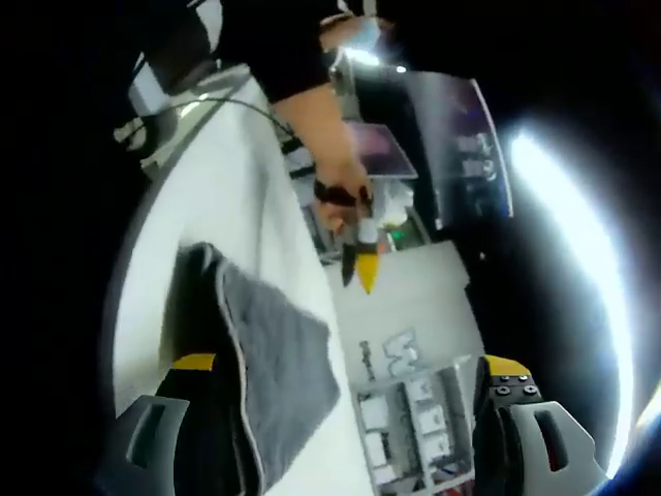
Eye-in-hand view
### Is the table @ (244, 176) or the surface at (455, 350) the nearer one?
The table @ (244, 176), it seems.

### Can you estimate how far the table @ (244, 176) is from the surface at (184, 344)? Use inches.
About 9.1 inches.

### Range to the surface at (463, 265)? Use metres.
Approximately 2.970 metres.

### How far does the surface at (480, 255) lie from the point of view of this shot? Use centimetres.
252.0 centimetres, roughly.

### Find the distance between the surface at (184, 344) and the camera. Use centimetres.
Around 10.3 centimetres.

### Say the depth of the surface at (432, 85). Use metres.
The depth is 0.581 metres.

